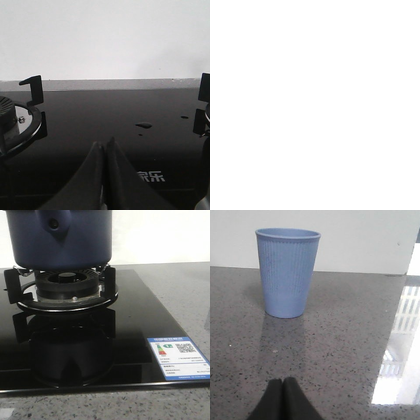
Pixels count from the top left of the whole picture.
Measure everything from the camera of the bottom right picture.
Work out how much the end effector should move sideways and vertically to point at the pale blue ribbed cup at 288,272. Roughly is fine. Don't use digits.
Right one centimetre / up three centimetres.
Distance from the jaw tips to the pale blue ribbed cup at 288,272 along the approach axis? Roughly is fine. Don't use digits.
Twenty centimetres.
